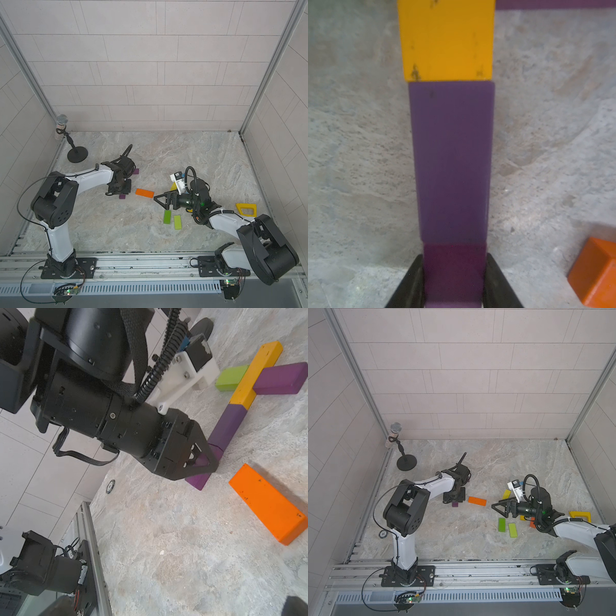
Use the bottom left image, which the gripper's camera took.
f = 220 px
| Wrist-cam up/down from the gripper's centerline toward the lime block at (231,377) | Up. |
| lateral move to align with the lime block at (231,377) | Right 8.2 centimetres. |
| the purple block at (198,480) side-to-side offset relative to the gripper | Right 2.7 centimetres. |
